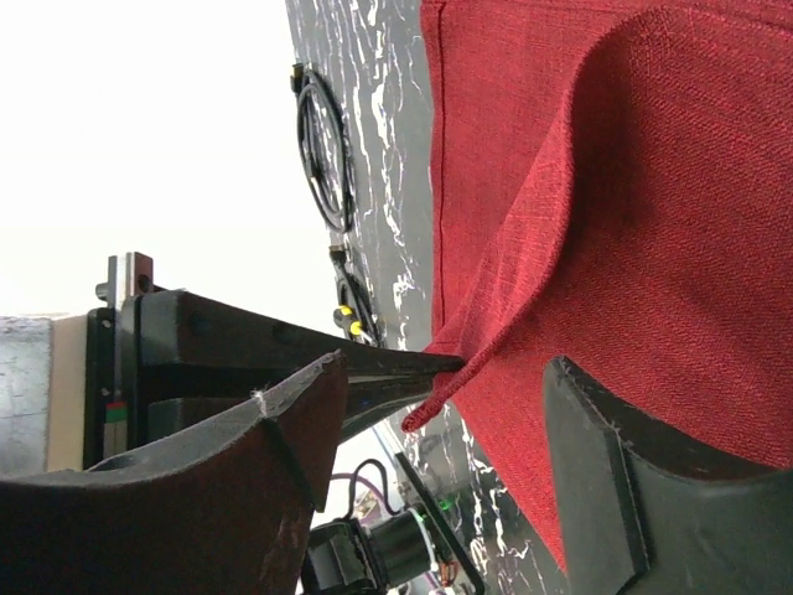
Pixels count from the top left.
By how much, and which way, is the lifted napkin located at 749,248 off to the side of the gripper, in centimeters? It may not be in the frame, in which case answer N/A.
right by 8.2 centimetres

